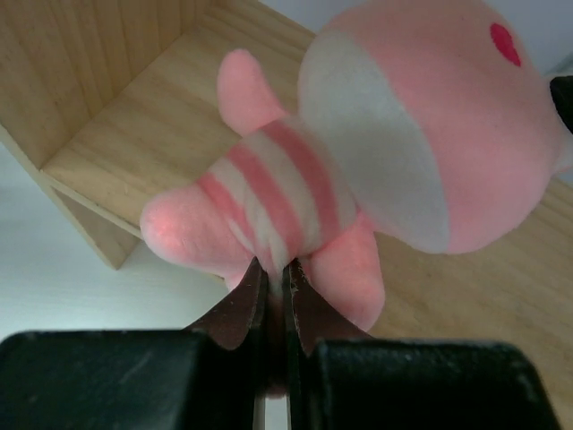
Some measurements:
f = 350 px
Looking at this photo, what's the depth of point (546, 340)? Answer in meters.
0.21

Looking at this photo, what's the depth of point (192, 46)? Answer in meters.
0.23

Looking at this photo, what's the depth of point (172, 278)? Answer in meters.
0.38

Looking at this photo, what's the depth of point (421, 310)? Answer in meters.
0.20

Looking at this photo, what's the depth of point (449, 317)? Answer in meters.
0.20

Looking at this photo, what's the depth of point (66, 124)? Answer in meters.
0.18

